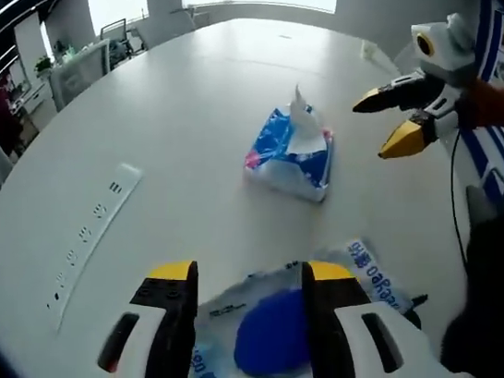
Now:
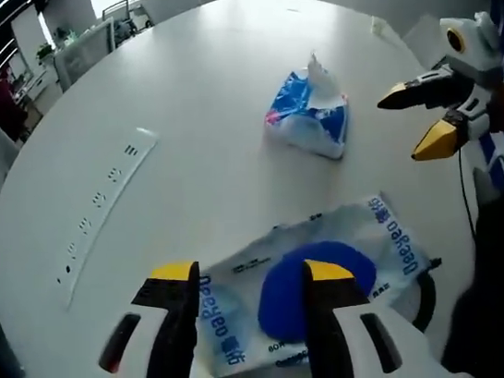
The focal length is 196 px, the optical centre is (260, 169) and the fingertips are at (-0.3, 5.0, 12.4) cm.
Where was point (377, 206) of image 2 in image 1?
[357, 251]
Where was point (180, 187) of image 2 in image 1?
[161, 229]
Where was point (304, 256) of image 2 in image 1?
[280, 302]
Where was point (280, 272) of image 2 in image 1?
[256, 316]
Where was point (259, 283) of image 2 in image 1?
[235, 326]
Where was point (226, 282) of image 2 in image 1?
[206, 322]
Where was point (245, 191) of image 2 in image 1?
[223, 237]
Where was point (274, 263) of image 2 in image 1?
[250, 309]
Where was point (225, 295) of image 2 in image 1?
[204, 335]
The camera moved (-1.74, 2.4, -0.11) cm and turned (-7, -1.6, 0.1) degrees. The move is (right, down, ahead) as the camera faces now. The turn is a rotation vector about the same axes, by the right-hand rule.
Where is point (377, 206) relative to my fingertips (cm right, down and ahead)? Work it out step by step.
Match in image 1: (357, 251)
Lens distortion: too large to triangulate
Depth by eye ≈ 17.7 cm
Right of the camera ≈ 12.3 cm
Down from the camera ≈ 3.8 cm
Offset = (right, down, depth) - fingertips = (12.3, 3.8, 17.7) - (-0.3, 5.0, 12.4) = (12.6, -1.2, 5.3) cm
Is that point where the fingertips would close? no
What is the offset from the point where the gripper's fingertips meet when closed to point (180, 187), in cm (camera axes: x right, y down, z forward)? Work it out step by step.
Match in image 1: (161, 229)
Lens distortion: too large to triangulate
Depth by eye ≈ 21.9 cm
Right of the camera ≈ -9.5 cm
Down from the camera ≈ 2.0 cm
Offset = (right, down, depth) - fingertips = (-9.5, 2.0, 21.9) - (-0.3, 5.0, 12.4) = (-9.2, -3.0, 9.5) cm
Is that point where the fingertips would close? no
